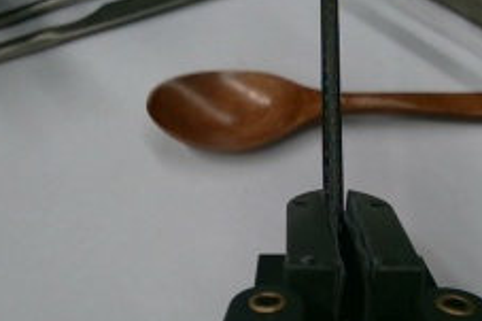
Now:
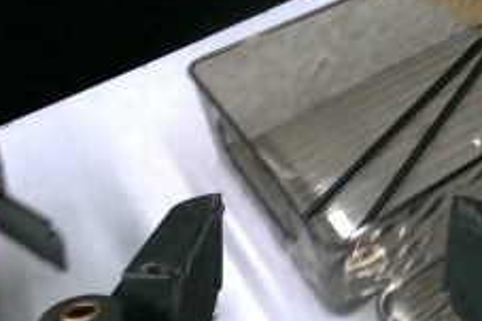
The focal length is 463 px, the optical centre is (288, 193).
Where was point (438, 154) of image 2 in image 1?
out of view
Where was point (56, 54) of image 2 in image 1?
out of view
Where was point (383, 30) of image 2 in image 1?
out of view
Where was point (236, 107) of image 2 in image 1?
out of view
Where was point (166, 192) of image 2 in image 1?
out of view
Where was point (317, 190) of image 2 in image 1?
out of view
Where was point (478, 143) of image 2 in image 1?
out of view
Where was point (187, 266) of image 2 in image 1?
on the gripper
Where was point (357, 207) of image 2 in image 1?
out of view
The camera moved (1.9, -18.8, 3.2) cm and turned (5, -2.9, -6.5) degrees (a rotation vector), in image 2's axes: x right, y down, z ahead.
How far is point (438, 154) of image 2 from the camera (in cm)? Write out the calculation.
Same point in image 1: out of view, so can't triangulate
Depth ≈ 30.6 cm
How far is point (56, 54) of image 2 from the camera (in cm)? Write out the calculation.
Same point in image 1: out of view, so can't triangulate
Depth ≈ 55.6 cm
